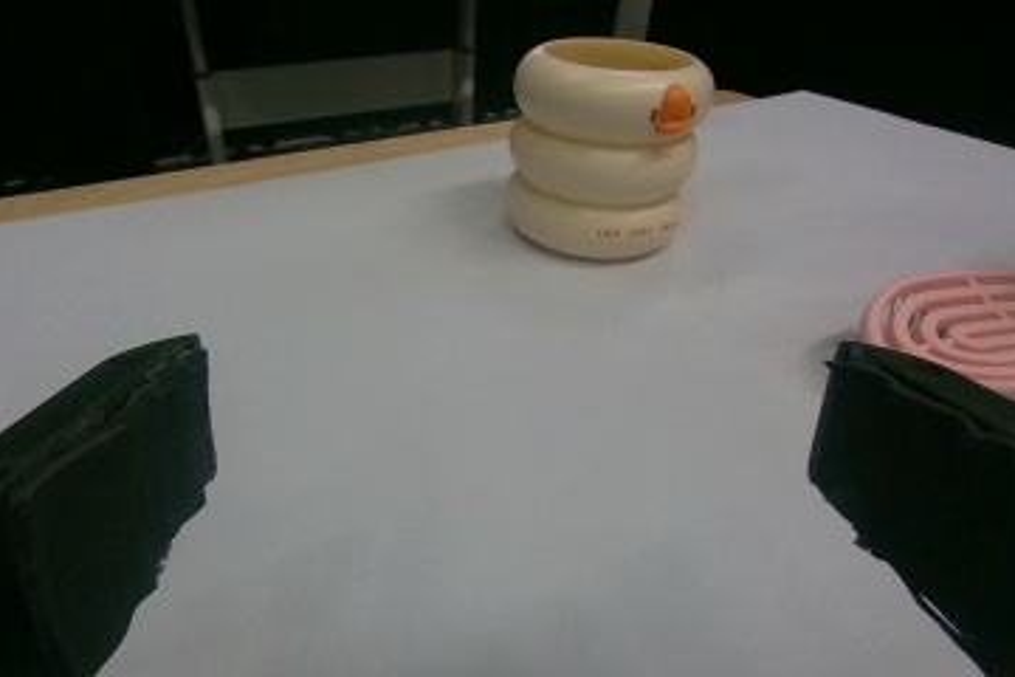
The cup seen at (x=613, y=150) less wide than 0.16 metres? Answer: yep
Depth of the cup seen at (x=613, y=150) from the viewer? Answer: 30.1 centimetres
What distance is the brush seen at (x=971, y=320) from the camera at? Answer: 24.9 centimetres
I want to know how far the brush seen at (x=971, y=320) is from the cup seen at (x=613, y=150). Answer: 16.7 centimetres
